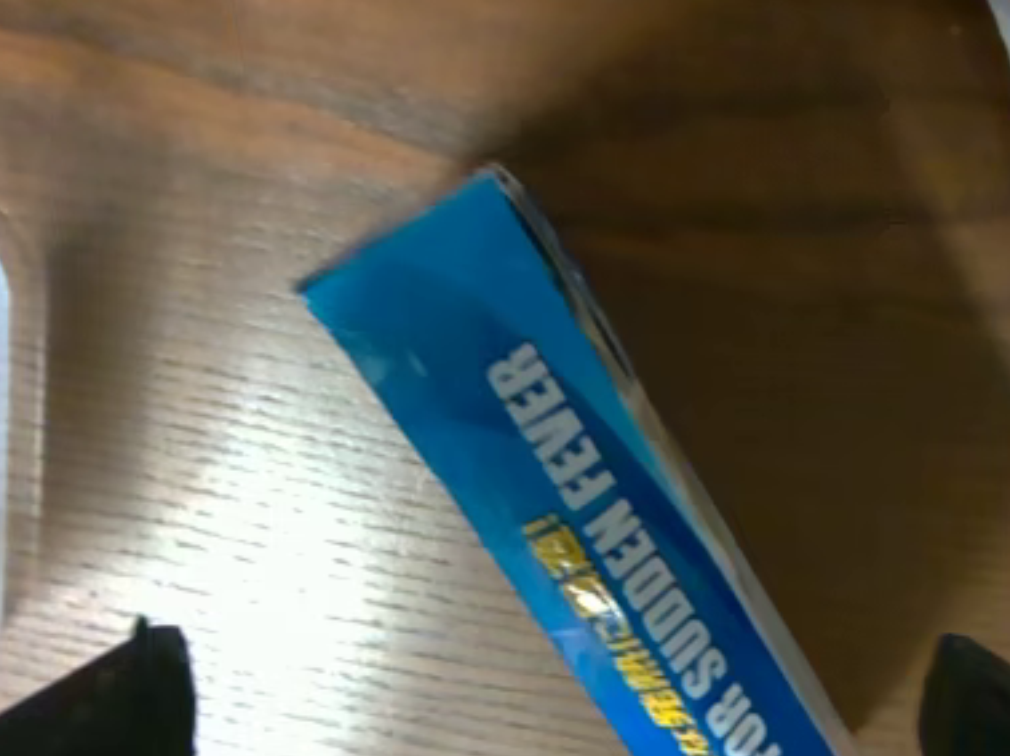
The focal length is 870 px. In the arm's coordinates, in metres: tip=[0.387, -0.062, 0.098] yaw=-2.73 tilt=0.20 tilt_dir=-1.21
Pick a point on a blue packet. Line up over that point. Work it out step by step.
Blue packet: pixel (460, 316)
Where the gripper would land: (554, 668)
Offset right in the picture ≈ -0.010 m
Offset up in the picture ≈ 0.042 m
Picture right, in the arm's axes = (cos(yaw), sin(yaw)) = (cos(-2.73), sin(-2.73)) = (-0.916, -0.400)
Picture up, in the arm's axes = (-sin(yaw), cos(yaw)) = (0.400, -0.916)
Move = offset right * picture right + offset up * picture up = -0.010 * (-0.916, -0.400) + 0.042 * (0.400, -0.916) = (0.026, -0.034) m
Goal = tip + move = (0.387, -0.062) + (0.026, -0.034) = (0.413, -0.096) m
Distance to move = sqrt(0.026^2 + (-0.034)^2) = 0.043 m
Already lined up (within 0.02 m)? 0.043 >= 0.02, so no
